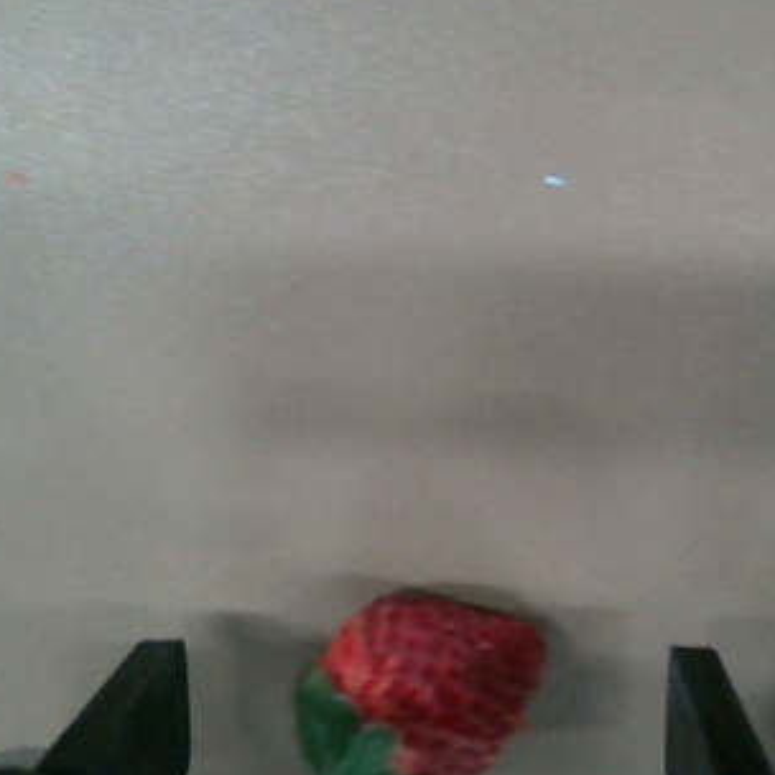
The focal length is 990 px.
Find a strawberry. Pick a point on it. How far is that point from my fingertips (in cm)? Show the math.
Where the fingertips would meet: pixel (436, 679), depth ≈ 16.4 cm
Strawberry: pixel (419, 692), depth ≈ 13.7 cm
Forward = object depth − fingertip depth = 13.7 − 16.4 = -2.7 cm
Right of the fingertips ≈ -0.1 cm
Down from the fingertips ≈ -0.8 cm
Total distance = √(forward² + right² + down²) = √((-2.7)² + (-0.1)² + (-0.8)²) = 2.8 cm
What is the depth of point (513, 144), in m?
0.156
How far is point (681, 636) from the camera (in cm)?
16.5
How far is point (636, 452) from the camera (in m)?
0.161
